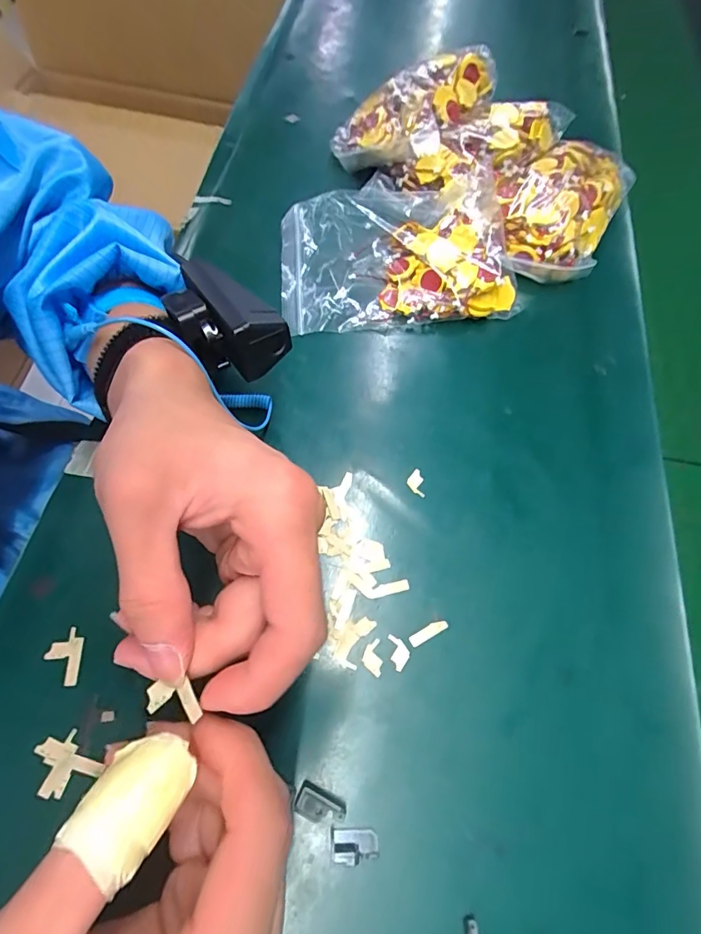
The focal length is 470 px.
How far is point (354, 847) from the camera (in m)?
0.205
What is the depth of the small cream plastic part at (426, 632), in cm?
24.8
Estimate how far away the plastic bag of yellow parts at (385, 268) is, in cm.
34.3
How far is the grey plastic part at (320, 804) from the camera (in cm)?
21.1
